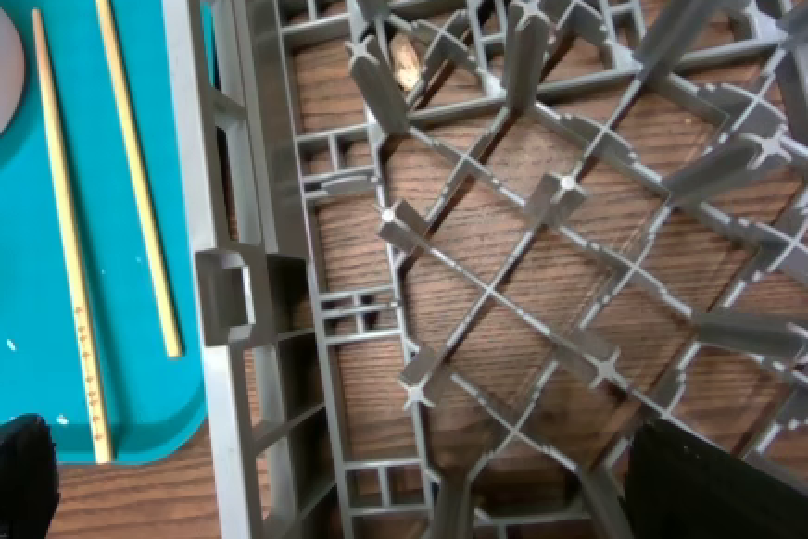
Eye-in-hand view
Before grasping the chopsticks at (132, 147), should you move the gripper right?
no
how far till the fingertips are even with the chopsticks at (132, 147)
In inches, please. Number only.
9
